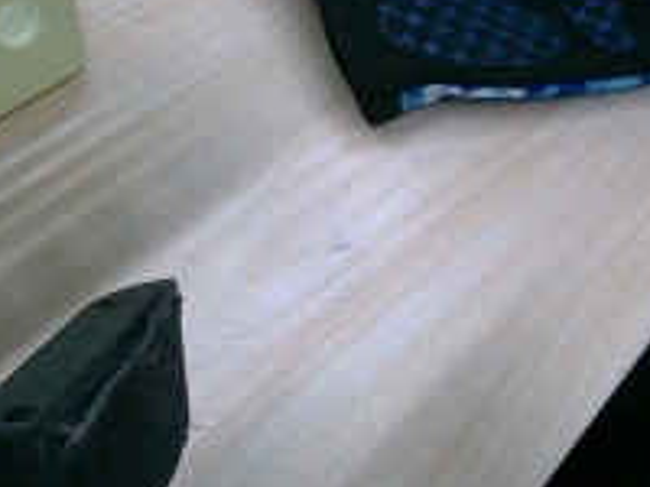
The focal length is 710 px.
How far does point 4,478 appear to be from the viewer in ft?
0.206

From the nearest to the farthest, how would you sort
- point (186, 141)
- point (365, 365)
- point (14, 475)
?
point (14, 475) < point (365, 365) < point (186, 141)

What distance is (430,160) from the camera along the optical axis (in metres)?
0.156

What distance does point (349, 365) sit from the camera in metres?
0.129

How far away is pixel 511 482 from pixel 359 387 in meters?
0.032

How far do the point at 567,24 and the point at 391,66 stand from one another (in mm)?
51

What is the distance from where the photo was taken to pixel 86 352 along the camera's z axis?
0.075 metres

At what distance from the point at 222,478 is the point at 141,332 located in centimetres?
4.5

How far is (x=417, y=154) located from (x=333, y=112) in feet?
0.070

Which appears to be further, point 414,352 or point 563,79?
point 563,79

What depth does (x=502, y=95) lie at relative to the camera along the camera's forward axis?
0.517 feet

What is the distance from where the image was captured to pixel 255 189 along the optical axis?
0.485ft

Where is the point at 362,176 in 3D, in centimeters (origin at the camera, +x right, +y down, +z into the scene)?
(0.8, -1.4, 15.2)

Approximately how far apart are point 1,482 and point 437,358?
8.4 cm

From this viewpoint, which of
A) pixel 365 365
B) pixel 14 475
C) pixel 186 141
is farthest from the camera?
pixel 186 141

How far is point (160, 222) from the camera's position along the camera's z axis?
142 mm

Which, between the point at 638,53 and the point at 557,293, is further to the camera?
the point at 638,53

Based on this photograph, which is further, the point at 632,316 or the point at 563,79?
the point at 563,79

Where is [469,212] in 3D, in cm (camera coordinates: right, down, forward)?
(3.1, -0.7, 14.9)

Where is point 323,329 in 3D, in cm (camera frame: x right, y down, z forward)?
(0.0, 1.6, 13.2)

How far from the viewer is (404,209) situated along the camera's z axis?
14.9 centimetres

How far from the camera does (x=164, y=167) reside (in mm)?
149

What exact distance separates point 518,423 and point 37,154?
108 mm
